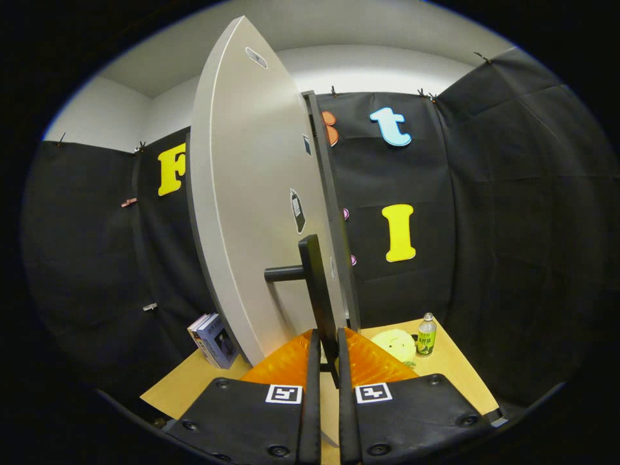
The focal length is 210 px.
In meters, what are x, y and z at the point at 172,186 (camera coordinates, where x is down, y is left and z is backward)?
(-0.298, 0.777, -0.987)

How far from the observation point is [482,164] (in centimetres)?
66.1

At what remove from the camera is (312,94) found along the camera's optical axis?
0.409m

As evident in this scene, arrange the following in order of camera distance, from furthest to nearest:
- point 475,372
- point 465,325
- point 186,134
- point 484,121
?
point 186,134
point 465,325
point 484,121
point 475,372

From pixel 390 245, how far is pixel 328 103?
0.899 m

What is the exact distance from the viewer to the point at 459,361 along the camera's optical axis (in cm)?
43.6

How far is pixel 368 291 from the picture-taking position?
3.238ft

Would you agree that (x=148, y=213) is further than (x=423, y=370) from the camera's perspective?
Yes

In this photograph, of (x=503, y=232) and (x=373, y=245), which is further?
(x=373, y=245)

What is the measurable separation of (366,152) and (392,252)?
571 millimetres

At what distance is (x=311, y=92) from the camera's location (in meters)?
0.409

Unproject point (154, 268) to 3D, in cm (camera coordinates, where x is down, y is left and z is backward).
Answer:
(23.4, 94.4, -100.6)

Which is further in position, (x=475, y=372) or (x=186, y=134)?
(x=186, y=134)

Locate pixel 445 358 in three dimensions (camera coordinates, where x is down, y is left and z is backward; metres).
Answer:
(0.489, -0.451, -0.482)

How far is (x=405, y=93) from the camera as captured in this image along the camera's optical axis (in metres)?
0.879

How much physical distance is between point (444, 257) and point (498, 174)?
56.9 centimetres

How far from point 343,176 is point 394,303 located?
78.1 centimetres

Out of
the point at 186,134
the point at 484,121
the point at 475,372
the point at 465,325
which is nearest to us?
the point at 475,372

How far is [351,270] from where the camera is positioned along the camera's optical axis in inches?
18.28

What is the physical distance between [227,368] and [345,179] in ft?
3.530

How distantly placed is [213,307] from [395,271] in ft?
3.296

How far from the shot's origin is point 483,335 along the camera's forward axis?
68.2cm

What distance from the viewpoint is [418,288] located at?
96.7cm
